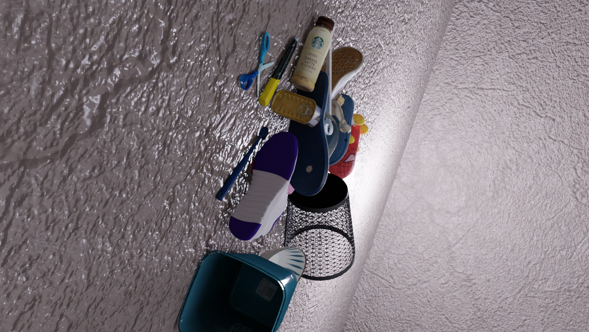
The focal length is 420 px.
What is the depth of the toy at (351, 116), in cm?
129.1
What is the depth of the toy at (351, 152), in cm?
136.8
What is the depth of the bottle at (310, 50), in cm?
94.0
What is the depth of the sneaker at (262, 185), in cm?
91.2
